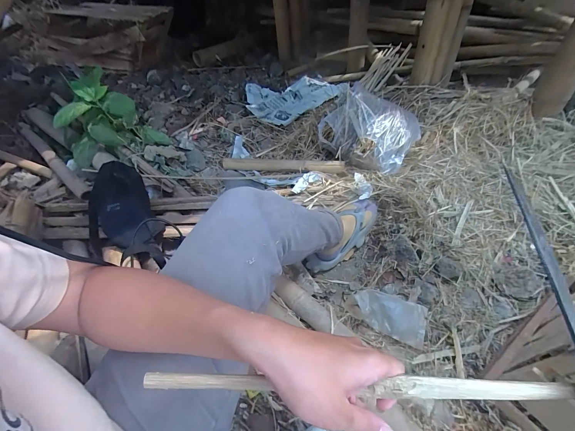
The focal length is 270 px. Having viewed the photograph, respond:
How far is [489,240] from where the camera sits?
0.738 m

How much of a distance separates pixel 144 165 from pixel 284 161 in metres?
0.486

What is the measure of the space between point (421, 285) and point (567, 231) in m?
0.431

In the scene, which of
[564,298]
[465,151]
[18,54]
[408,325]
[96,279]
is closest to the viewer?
[564,298]

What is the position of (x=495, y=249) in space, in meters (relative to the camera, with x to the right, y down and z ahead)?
(0.558, 0.091, 0.721)

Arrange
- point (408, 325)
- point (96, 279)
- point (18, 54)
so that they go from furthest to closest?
point (18, 54) → point (408, 325) → point (96, 279)

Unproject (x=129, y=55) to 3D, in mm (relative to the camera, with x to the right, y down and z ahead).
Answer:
(-927, -939, 1578)

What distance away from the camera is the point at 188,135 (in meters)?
1.236

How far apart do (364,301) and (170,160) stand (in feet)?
2.737

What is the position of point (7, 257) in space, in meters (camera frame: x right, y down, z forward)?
(-0.249, 0.037, 0.239)

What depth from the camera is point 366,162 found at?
895 millimetres

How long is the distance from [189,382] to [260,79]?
1695 millimetres

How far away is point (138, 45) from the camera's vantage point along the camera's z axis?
1.557 m

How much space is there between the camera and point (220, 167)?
103.5 centimetres

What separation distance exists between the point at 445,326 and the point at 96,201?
3.091ft

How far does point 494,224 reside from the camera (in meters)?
0.761

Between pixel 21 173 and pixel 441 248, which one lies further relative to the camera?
pixel 21 173

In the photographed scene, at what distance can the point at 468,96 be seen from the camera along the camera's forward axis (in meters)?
1.000

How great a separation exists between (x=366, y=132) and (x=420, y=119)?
314 mm

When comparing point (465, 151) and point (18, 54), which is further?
point (18, 54)

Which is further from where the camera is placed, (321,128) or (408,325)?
(321,128)

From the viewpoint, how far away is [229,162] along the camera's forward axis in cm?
102.5

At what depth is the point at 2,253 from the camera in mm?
238
